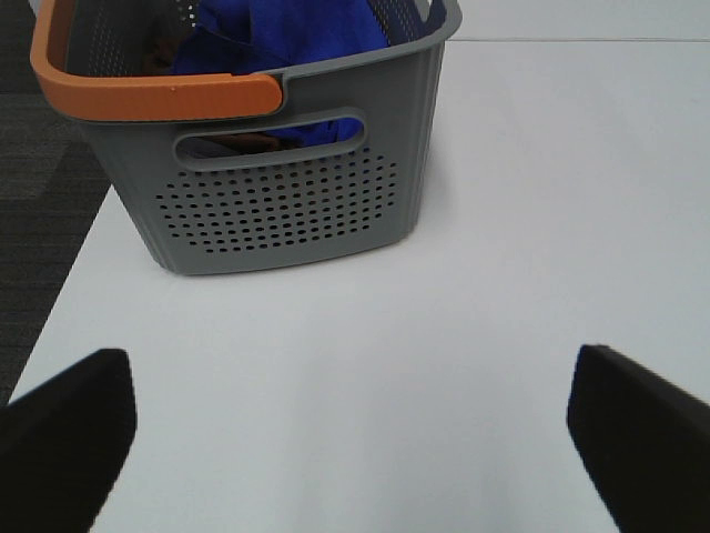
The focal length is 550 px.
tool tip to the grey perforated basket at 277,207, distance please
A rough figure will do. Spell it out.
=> twenty-nine centimetres
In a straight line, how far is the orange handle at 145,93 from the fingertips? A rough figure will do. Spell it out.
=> twenty-four centimetres
